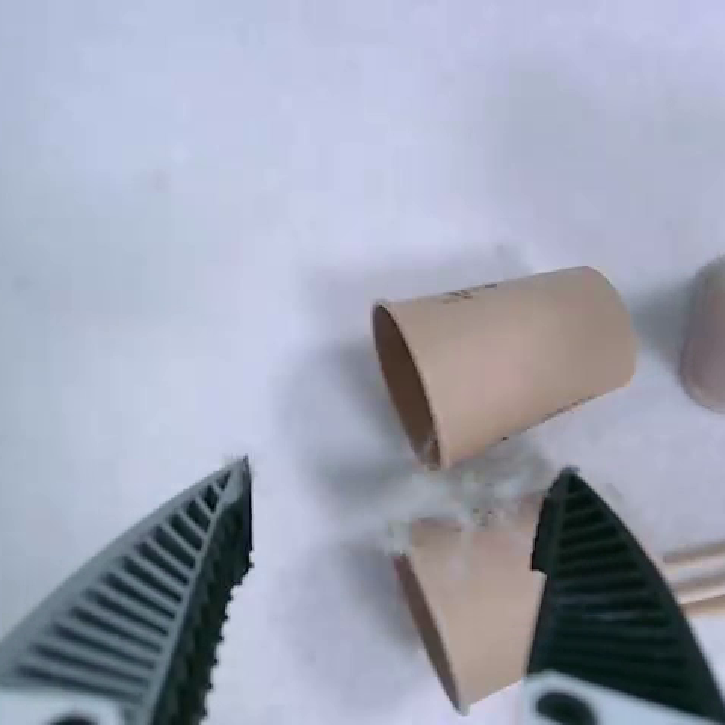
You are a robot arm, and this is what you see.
Work out how long the tan paper cup at x=481, y=363 is.
[A] 0.101 meters
[B] 0.320 meters
[C] 0.148 meters
[D] 0.218 meters

A

What's the grasp width for the tan paper cup at x=481, y=363?
[A] 0.019 meters
[B] 0.032 meters
[C] 0.057 meters
[D] 0.011 meters

C

What's the range from the camera to the tan paper cup at x=481, y=363?
[A] 0.249 meters
[B] 0.530 meters
[C] 0.117 meters

A

